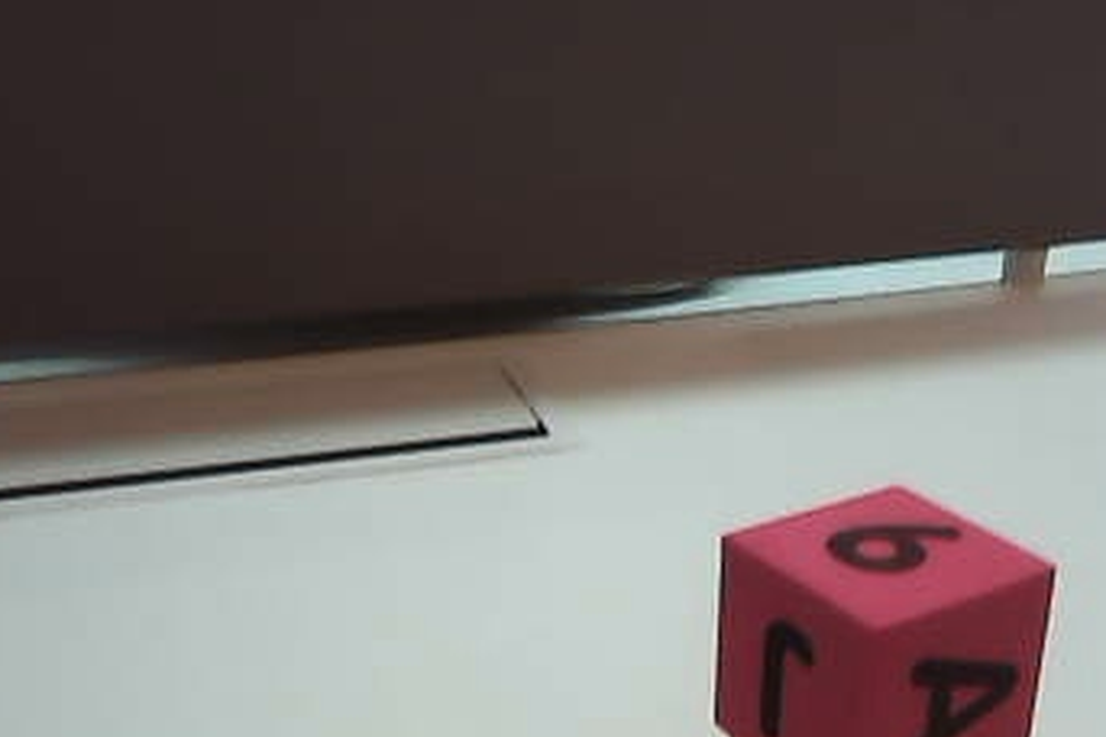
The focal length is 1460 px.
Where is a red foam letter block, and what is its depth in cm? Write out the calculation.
Location: (884, 625)
Opposite edges: (718, 652), (1038, 666)
Apparent size = sqrt((1038 - 718)^2 + (666 - 652)^2) = 320 px
True size ≈ 6.9 cm
Depth = focal length * true size / apparent size = 1460 * 6.9 / 320 = 31.5 cm
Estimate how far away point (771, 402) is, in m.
0.674
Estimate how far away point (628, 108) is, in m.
0.703
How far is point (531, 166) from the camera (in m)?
0.704
